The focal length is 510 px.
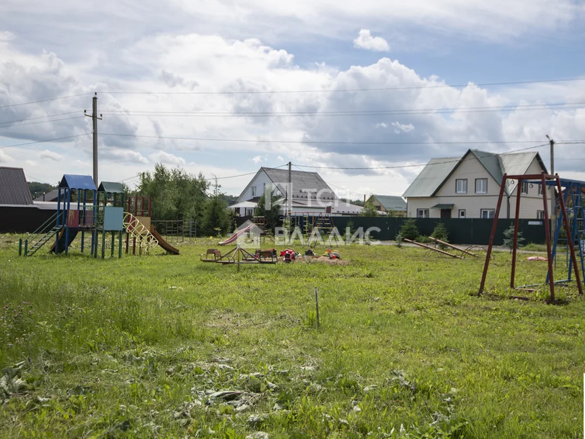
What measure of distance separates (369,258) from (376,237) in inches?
622

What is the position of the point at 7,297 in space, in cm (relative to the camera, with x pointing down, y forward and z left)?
(123, 820, 449)

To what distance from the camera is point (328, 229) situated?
1265 inches

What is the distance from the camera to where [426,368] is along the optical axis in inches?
219

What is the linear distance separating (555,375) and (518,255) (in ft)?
57.3

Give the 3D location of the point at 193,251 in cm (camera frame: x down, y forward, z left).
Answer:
(144, 2299, 440)

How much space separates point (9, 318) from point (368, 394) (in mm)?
4600

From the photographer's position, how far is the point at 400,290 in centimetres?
1119

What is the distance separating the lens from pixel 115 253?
21.8 meters

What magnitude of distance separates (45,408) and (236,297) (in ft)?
19.0

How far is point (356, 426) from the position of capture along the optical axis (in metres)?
4.33

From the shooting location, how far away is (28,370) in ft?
17.4

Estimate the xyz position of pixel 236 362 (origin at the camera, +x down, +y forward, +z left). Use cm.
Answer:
(164, 588, 64)

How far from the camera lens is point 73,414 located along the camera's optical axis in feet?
14.4

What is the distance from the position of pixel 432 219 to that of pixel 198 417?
2933 centimetres

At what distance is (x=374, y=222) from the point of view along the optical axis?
35.7 m

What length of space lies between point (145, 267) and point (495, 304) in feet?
34.0

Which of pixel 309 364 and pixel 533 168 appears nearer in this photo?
pixel 309 364

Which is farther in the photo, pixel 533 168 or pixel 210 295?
pixel 533 168

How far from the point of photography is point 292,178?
55.0 meters

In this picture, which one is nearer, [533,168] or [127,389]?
[127,389]

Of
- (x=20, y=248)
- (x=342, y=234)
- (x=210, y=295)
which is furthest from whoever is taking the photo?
(x=342, y=234)

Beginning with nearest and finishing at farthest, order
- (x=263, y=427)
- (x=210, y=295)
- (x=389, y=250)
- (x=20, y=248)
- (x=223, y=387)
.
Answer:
(x=263, y=427)
(x=223, y=387)
(x=210, y=295)
(x=20, y=248)
(x=389, y=250)
